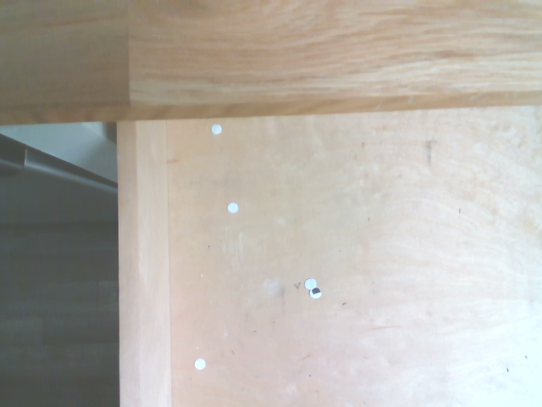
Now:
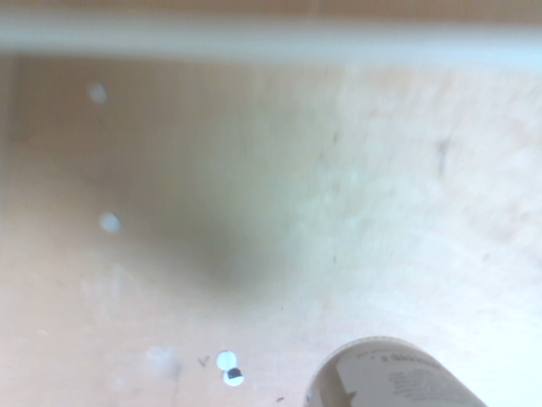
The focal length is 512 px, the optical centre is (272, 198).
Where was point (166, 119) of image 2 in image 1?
[263, 144]
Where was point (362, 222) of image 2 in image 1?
[384, 195]
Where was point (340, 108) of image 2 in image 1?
[365, 128]
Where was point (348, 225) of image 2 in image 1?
[375, 197]
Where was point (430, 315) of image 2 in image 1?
[429, 248]
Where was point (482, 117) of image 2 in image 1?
[450, 126]
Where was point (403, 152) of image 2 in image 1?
[405, 151]
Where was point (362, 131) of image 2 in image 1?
[379, 140]
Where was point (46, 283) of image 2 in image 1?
[199, 246]
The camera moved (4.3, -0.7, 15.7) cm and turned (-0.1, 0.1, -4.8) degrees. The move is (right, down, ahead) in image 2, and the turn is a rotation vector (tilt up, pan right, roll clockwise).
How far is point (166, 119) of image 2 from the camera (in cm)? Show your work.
Same point in image 1: (263, 144)
Lens distortion: small
Corrected for the turn = (263, 144) rotated by (0.1, -0.1, 4.8) degrees = (267, 142)
Parallax in x = 267 - 166 = 101 px
Pixels from centre = 267 - 272 = -5 px
Depth = (focal length * move right - pixels from centre * move ahead) / parallax = (512 * 4.3 - (-5) * 15.7) / 101 = (2201.6 - (-78.5)) / 101 = 2280.1 / 101 = 22.6 cm
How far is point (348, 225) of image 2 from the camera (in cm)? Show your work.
Same point in image 1: (375, 197)
Lens distortion: small
Corrected for the turn = (375, 197) rotated by (0.1, -0.1, 4.8) degrees = (374, 205)
Parallax in x = 374 - 348 = 26 px
Pixels from centre = 374 - 272 = 102 px
Depth = (focal length * move right - pixels from centre * move ahead) / parallax = (512 * 4.3 - 102 * 15.7) / 26 = (2201.6 - 1601.4) / 26 = 600.2 / 26 = 23.1 cm
